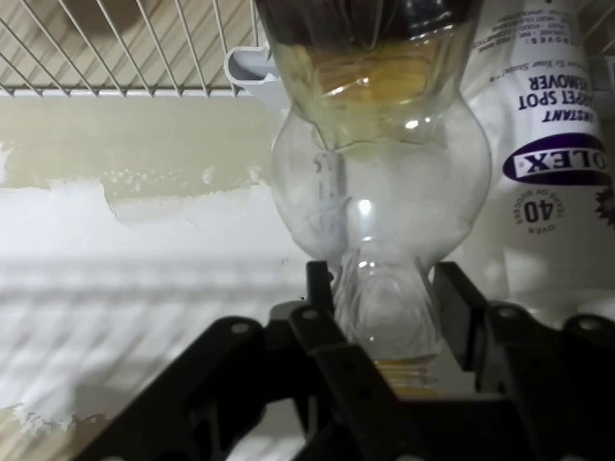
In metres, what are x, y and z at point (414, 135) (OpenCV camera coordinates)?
(0.038, -0.034, 0.167)

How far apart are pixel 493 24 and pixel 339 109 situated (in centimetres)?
14.7

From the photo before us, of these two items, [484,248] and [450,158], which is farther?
[484,248]

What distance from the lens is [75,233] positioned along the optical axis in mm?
425

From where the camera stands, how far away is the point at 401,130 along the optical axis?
0.167 metres

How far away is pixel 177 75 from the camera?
471 millimetres

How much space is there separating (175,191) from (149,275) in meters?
0.082

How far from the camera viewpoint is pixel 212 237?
43.0 cm

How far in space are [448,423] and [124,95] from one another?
18.00 inches

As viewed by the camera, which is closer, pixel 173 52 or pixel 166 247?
pixel 166 247

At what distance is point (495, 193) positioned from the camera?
246mm

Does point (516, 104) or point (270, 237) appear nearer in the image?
point (516, 104)

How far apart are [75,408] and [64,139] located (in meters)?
0.247

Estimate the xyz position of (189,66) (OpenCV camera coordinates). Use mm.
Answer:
(-119, -165, 474)

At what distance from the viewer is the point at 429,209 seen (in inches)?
6.51

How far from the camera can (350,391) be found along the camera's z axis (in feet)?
0.292

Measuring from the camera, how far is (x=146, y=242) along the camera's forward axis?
426 millimetres

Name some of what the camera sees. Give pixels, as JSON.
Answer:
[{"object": "bottle", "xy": [377, 70]}]
